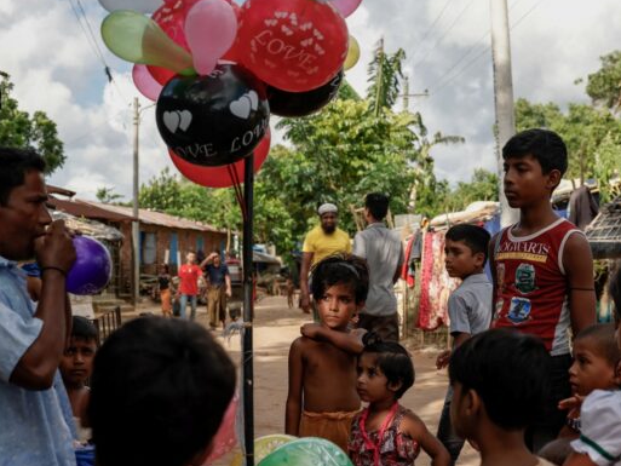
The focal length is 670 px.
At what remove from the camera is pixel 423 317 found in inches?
449

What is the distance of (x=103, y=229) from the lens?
17.9 meters

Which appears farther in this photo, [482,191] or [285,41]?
[482,191]

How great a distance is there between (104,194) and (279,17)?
5028cm

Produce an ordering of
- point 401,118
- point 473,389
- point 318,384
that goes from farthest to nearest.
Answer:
1. point 401,118
2. point 318,384
3. point 473,389

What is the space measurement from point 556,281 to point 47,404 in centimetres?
205

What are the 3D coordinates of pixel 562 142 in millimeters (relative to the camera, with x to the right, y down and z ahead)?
(1102, -398, 2987)

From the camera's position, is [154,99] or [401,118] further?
[401,118]

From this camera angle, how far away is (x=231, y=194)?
33.5m

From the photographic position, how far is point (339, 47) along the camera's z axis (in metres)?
3.11

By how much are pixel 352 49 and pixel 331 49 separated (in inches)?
33.4

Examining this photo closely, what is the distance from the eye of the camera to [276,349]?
42.1ft

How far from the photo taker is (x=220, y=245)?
42.4 metres

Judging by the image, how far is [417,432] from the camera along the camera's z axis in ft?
9.23

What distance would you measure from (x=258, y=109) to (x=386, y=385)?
1340 millimetres

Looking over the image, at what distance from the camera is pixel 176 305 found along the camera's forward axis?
1900 cm

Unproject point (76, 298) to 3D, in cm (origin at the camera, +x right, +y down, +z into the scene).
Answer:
(-390, 109, 1116)

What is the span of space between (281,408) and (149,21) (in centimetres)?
540

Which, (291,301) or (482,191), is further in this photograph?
(482,191)

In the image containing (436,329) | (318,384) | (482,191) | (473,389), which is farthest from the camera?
(482,191)

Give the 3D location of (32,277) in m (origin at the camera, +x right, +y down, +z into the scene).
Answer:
(-1.10, 0.18, 2.65)

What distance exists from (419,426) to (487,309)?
3.63ft

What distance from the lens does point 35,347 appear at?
161 centimetres
